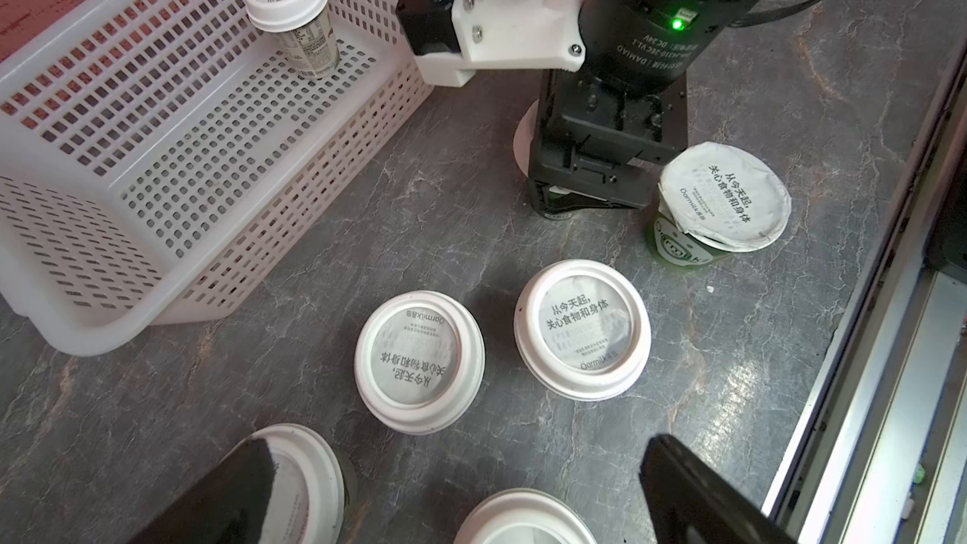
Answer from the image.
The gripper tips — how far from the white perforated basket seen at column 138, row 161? 429 millimeters
